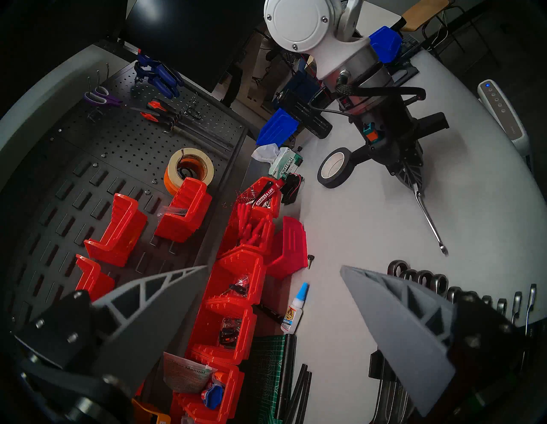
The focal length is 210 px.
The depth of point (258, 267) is 425 mm.
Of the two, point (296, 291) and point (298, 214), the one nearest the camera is point (296, 291).
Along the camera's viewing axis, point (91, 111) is 503 mm out.
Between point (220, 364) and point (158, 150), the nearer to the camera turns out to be point (220, 364).
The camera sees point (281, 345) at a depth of 417 mm.
